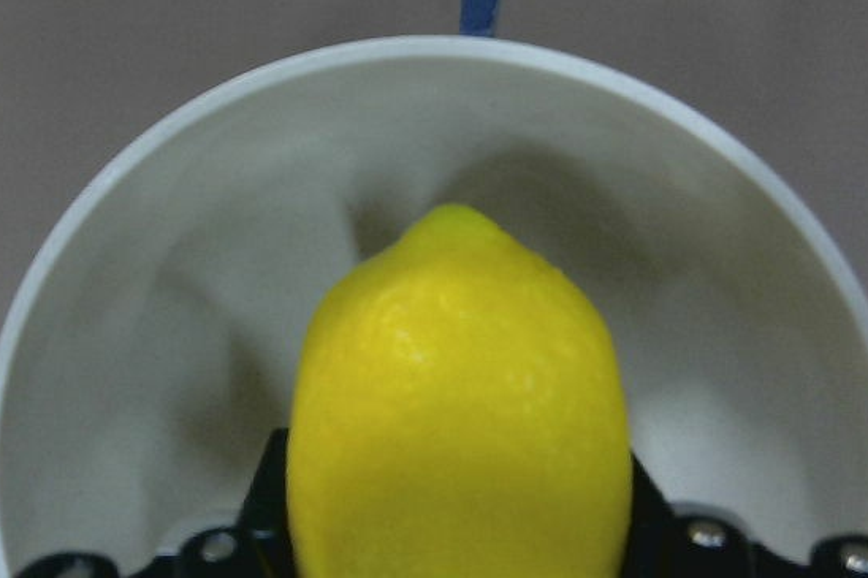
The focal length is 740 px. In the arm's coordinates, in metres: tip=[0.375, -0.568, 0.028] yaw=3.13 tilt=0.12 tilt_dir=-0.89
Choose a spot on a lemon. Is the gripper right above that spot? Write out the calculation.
Lemon: at (455, 406)
Spot straight below the gripper: (441, 418)
Offset right in the picture ~ 0.004 m
Offset up in the picture ~ 0.027 m
Picture right, in the arm's axes = (cos(yaw), sin(yaw)) = (cos(3.13), sin(3.13)) = (-1.000, 0.012)
Picture up, in the arm's axes = (-sin(yaw), cos(yaw)) = (-0.012, -1.000)
Move = offset right * picture right + offset up * picture up = 0.004 * (-1.000, 0.012) + 0.027 * (-0.012, -1.000) = (-0.004, -0.027) m
New position = tip + move = (0.375, -0.568) + (-0.004, -0.027) = (0.371, -0.595) m
Length of the move = sqrt((-0.004)**2 + (-0.027)**2) = 0.027 m
Lined up (within 0.02 m)? 0.027 >= 0.02, so no
